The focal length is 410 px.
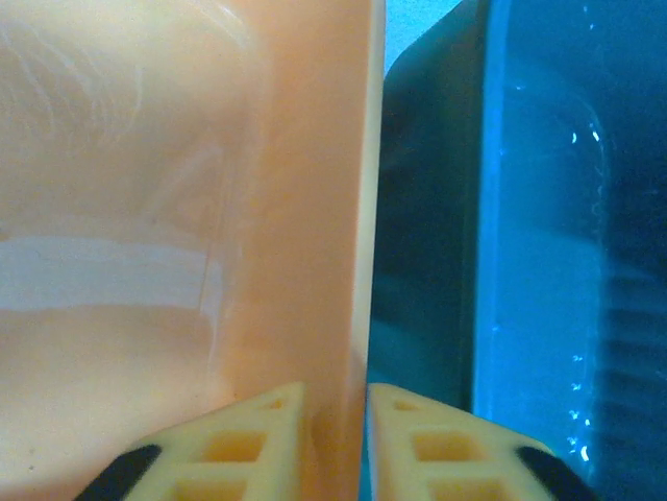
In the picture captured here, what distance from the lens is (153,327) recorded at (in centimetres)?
13.1

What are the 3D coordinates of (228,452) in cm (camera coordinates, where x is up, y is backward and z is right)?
(-3.5, -7.1, -1.8)

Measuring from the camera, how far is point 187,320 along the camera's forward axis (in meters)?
0.137

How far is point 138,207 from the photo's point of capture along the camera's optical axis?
136 millimetres

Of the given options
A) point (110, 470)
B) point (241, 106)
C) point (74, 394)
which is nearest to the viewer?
point (110, 470)

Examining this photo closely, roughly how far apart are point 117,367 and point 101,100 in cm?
8.7

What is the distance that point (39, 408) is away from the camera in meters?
0.114

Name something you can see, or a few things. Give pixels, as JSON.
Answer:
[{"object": "teal tray", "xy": [552, 261]}]

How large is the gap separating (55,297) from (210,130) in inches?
3.03

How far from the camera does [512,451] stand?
0.205 ft

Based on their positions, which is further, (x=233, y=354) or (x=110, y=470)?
(x=233, y=354)

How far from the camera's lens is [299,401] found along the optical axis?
81mm

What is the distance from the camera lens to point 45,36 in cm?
13.0

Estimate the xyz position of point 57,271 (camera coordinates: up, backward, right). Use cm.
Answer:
(-0.6, -11.9, -8.0)

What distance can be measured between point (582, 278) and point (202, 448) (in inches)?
8.86

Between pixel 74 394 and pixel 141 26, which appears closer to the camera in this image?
pixel 74 394

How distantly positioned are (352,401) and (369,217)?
0.038 m

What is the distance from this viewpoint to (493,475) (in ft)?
0.190
